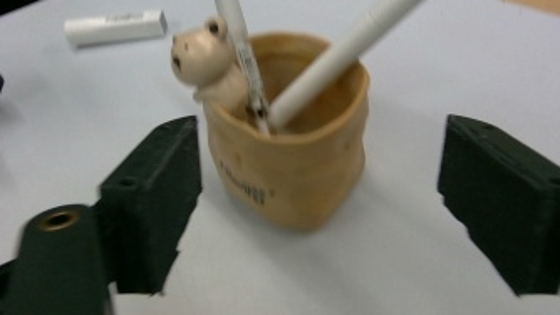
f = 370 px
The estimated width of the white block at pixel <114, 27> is 2.6 centimetres.
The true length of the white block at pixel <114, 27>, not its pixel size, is 9.0 centimetres.
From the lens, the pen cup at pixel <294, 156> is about 14.3 centimetres away.
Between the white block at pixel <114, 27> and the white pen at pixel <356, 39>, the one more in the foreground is the white pen.
